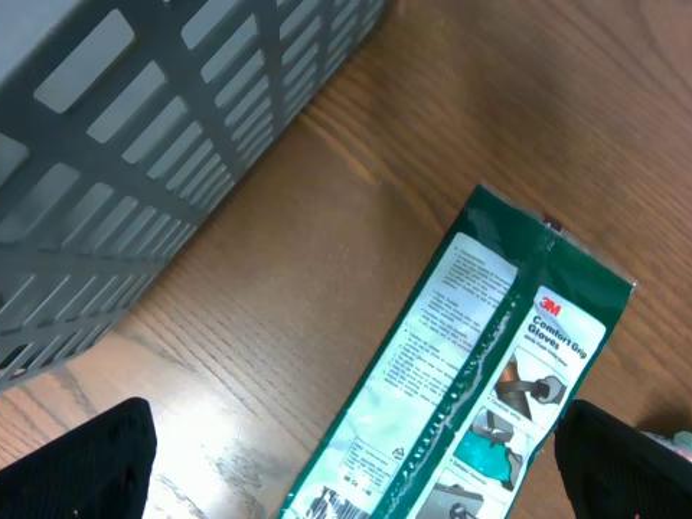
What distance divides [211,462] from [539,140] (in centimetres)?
33.2

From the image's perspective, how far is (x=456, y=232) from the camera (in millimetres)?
338

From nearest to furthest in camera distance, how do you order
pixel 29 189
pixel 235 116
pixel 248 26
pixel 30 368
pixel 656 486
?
pixel 656 486 → pixel 29 189 → pixel 248 26 → pixel 235 116 → pixel 30 368

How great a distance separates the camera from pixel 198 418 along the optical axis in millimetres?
323

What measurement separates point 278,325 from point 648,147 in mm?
310

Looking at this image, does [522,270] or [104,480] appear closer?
[104,480]

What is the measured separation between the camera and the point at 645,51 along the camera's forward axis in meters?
0.362

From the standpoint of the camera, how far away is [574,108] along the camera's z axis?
355mm

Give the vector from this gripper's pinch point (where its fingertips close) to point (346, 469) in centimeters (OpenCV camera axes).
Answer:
(0.0, 10.6, 21.6)

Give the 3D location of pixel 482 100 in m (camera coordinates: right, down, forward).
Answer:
(0.103, -0.120, 0.352)

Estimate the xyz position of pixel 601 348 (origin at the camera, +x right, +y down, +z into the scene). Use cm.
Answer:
(18.7, 6.5, 33.7)

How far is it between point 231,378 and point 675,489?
0.973 feet

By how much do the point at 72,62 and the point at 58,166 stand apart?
34 mm

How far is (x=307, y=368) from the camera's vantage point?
0.328 metres

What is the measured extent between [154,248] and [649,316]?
1.122 ft

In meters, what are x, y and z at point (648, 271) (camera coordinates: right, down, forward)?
(0.226, 0.009, 0.345)

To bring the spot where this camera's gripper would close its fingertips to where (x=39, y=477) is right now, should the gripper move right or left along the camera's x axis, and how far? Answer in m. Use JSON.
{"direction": "left", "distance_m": 0.042}

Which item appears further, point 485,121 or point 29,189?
point 485,121

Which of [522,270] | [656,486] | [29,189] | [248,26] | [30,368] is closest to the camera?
[656,486]

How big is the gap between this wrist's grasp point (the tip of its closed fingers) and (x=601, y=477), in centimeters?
4.7

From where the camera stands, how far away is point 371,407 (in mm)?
318

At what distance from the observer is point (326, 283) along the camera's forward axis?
0.334 meters

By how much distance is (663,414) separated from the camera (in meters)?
0.335

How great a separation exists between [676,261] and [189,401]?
371 mm

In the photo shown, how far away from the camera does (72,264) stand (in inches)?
6.79

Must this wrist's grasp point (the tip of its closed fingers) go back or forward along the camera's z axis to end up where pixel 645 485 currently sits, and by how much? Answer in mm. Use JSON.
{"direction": "back", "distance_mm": 28}

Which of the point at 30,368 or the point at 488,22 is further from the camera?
the point at 488,22
